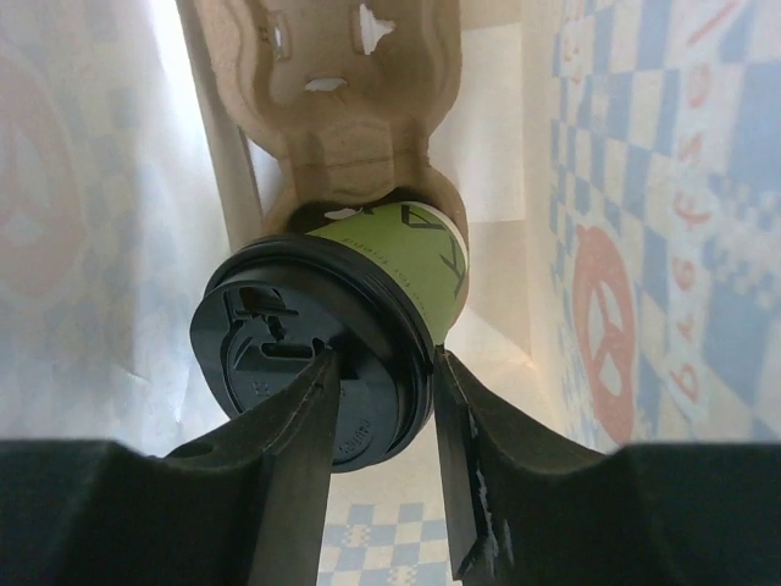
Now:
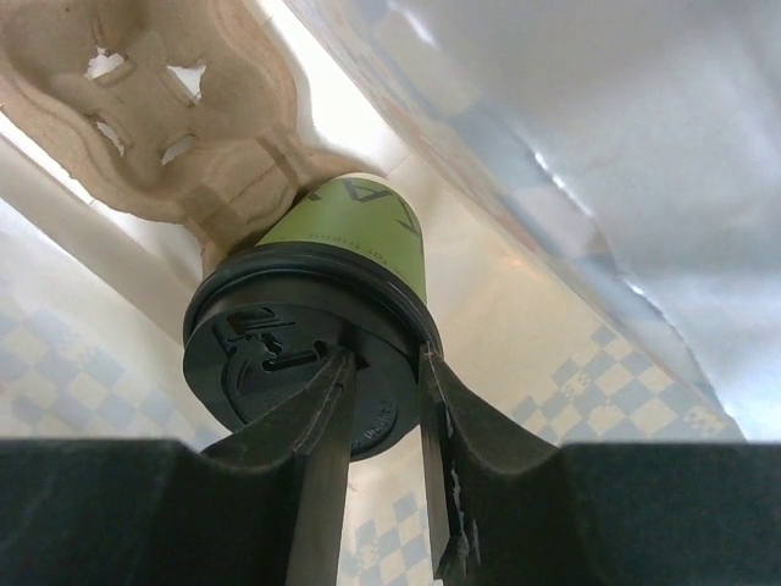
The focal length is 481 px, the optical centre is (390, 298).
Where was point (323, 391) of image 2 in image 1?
on the gripper
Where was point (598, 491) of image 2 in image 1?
on the gripper
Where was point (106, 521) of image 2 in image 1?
on the gripper
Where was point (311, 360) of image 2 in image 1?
moved
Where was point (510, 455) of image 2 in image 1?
on the gripper
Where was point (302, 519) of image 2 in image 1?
on the gripper
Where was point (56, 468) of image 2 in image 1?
on the gripper
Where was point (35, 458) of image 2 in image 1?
on the gripper
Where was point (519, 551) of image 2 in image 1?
on the gripper
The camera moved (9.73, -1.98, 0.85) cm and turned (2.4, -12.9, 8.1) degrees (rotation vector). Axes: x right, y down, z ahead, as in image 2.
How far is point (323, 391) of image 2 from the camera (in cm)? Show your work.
Match in image 1: it moves with the camera, so can't triangulate
Depth by eye ~ 10.6 cm
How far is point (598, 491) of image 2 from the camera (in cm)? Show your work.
Match in image 1: it moves with the camera, so can't triangulate
Depth by eye ~ 3.2 cm
